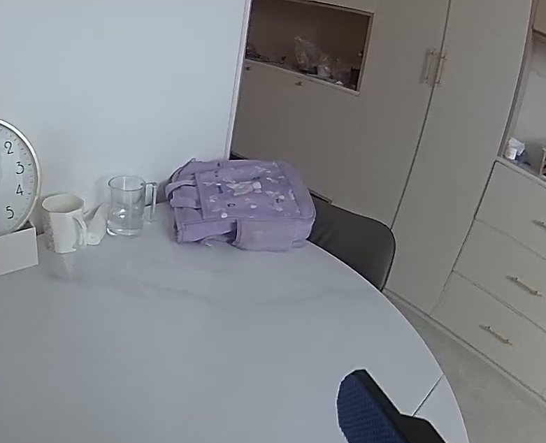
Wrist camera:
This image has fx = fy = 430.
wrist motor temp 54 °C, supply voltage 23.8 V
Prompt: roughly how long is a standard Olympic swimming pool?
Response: 50 metres

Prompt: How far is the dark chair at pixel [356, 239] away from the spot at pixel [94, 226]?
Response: Roughly 615 mm.

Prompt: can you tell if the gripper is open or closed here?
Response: No, only a dark blue and black part shows at the bottom edge, so I can't tell.

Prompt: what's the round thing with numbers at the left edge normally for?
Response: It's a clock, used for telling the time.

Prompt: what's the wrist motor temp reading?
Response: 54 °C

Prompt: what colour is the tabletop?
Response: The tabletop is white.

